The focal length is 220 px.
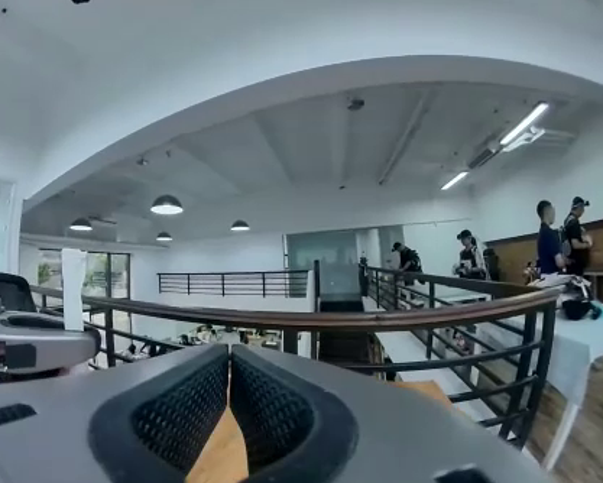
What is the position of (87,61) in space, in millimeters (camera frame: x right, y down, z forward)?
(-2541, -2450, 1440)

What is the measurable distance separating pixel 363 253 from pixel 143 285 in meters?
8.677

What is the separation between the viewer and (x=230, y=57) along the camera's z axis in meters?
1.166

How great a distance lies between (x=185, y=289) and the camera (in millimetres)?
7538

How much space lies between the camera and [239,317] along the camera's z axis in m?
1.063

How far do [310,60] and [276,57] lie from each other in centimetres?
21.2

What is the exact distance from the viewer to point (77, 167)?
52.93 inches

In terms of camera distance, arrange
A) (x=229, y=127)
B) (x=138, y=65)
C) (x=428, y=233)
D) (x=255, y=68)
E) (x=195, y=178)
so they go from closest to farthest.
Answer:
(x=255, y=68), (x=138, y=65), (x=229, y=127), (x=195, y=178), (x=428, y=233)

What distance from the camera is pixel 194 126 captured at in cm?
135.1

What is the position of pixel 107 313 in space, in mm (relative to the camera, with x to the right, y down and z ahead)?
(-1452, 574, 1199)

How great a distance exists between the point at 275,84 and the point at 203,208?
7.447 meters

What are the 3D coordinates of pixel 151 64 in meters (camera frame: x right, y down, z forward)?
(-1.217, -1.633, 1.318)

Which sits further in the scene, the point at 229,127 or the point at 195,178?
the point at 195,178

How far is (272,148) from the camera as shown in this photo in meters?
4.815

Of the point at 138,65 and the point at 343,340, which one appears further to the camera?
the point at 343,340

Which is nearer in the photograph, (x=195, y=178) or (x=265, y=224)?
(x=195, y=178)

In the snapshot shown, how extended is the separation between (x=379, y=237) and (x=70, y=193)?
9.809 meters

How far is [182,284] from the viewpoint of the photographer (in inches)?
296.85

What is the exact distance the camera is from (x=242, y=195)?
767.5 centimetres

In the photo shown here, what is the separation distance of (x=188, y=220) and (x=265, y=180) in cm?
360.7

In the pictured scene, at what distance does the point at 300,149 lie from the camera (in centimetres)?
503.2

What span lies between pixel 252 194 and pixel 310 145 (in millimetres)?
3434

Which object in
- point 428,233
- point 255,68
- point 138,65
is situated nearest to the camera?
point 255,68
